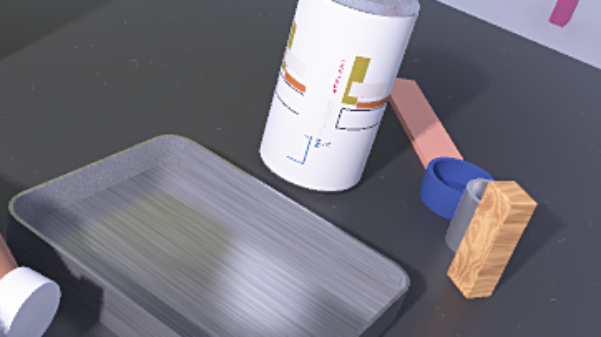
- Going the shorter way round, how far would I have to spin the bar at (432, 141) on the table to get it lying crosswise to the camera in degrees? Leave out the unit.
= 80
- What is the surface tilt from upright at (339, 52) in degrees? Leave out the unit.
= 0
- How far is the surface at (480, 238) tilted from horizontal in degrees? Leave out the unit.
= 90
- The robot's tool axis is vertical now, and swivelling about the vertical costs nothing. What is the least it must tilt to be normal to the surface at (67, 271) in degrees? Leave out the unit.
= 90
